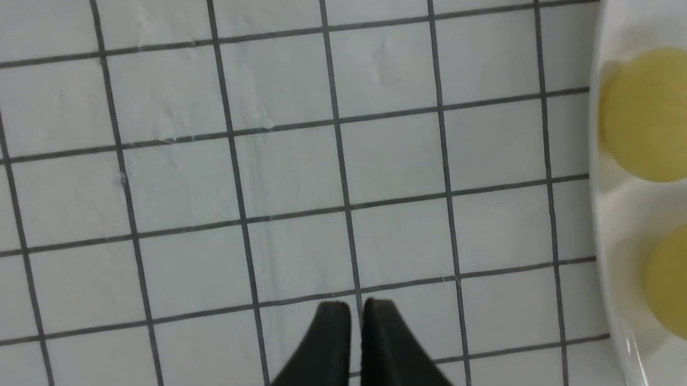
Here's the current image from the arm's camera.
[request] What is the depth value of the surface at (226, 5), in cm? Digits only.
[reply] 24.8
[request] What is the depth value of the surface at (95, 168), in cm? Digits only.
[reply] 25.0
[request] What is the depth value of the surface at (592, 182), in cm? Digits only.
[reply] 26.0
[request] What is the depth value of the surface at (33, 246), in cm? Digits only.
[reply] 25.1
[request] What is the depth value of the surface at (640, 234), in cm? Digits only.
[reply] 26.7
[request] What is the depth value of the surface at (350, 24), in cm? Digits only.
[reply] 25.5
